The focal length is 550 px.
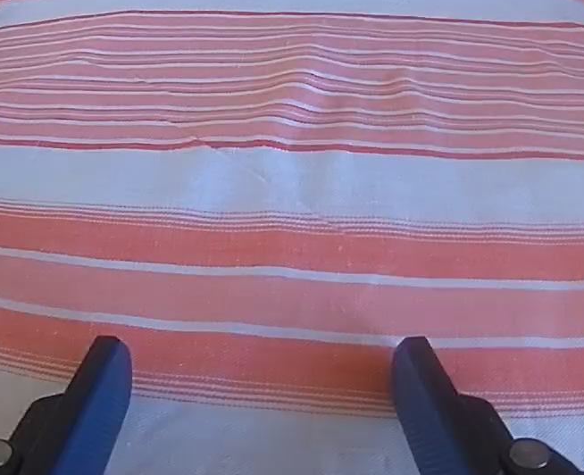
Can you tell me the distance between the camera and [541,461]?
7.4cm

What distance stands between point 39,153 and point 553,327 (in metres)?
0.171

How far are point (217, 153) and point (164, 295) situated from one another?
2.04 inches

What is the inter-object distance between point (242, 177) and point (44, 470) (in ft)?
0.360

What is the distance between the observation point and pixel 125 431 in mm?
119

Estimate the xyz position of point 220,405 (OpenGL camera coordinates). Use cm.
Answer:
(-1.6, -3.9, -12.3)

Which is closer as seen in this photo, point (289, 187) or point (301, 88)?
point (289, 187)

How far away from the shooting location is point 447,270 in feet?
0.468

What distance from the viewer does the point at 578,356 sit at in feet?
0.409

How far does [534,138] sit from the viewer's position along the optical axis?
0.169 m

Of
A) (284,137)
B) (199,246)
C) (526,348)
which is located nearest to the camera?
(526,348)

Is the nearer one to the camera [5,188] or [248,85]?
[5,188]

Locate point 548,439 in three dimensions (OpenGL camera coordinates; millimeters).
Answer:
(61, -48, -114)

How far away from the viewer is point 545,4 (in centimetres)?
21.7

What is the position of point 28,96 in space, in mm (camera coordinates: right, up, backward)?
(-104, 55, -193)

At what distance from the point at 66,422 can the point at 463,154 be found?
0.137m

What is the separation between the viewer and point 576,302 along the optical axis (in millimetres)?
134

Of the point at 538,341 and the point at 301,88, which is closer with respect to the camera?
the point at 538,341

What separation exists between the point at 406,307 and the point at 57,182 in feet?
0.376

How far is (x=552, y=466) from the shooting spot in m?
0.073

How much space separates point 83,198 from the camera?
0.531ft

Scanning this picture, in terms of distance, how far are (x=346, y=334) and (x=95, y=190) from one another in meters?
0.090

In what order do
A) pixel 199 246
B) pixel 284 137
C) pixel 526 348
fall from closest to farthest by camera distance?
pixel 526 348 < pixel 199 246 < pixel 284 137
